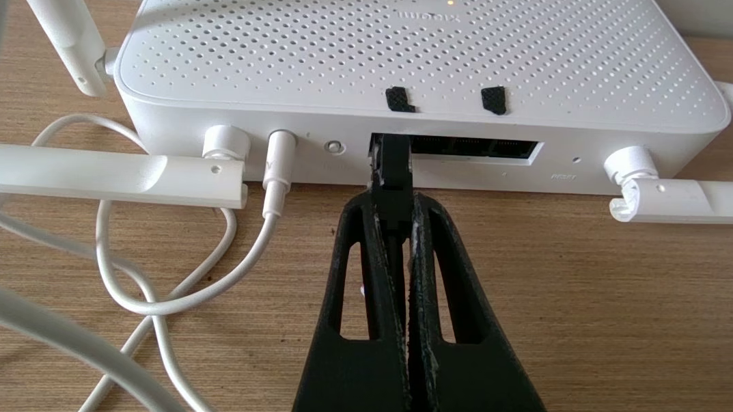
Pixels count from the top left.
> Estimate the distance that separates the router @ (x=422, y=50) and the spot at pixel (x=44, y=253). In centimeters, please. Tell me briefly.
13.9 cm
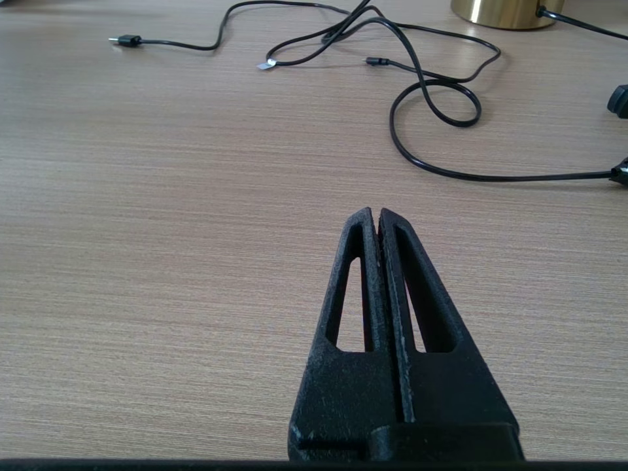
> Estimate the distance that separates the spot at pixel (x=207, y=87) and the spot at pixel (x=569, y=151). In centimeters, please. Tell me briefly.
29.4 cm
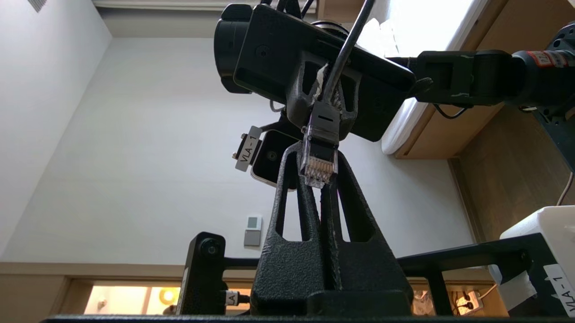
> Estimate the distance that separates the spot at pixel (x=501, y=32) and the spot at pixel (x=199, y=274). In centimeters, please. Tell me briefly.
128.9 cm
